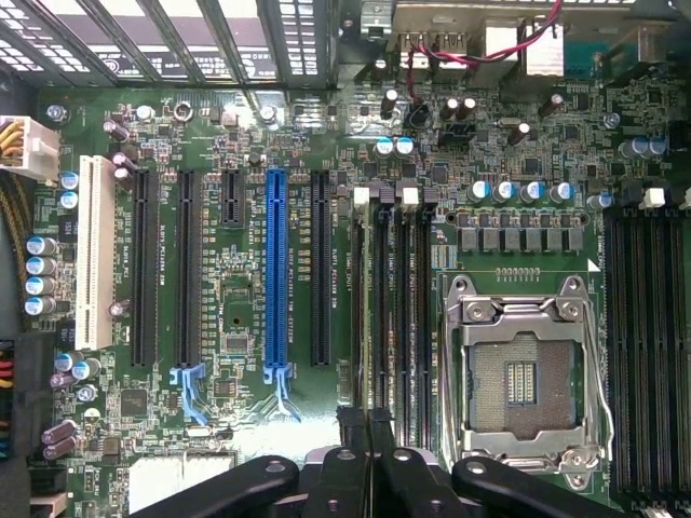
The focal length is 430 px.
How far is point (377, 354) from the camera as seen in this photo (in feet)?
0.661

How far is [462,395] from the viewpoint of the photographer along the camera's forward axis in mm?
201

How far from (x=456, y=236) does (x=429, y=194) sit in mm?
30

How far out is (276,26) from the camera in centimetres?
15.7

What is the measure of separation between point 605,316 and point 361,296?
0.397 feet

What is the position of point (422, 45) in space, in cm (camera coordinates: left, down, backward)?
(-3.6, -10.0, -19.3)

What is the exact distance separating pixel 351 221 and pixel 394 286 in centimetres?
3.7

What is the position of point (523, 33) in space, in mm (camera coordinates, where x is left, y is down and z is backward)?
(-78, -100, -183)

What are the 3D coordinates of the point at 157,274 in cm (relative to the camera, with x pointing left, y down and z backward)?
(8.9, 0.5, -20.0)

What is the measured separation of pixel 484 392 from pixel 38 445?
0.202 metres

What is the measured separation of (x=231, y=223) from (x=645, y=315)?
0.675ft

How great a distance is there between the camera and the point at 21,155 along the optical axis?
0.583 feet

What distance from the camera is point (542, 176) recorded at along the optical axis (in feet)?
0.689

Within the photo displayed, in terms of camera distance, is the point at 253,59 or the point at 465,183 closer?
the point at 253,59

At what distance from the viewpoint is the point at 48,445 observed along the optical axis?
0.186 m

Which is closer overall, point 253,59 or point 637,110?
point 253,59

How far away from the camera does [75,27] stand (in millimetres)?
159

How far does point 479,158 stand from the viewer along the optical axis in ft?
0.686

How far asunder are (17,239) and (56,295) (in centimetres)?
3.1

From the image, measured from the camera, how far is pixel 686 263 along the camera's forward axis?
0.210m

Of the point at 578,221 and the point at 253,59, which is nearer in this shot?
the point at 253,59
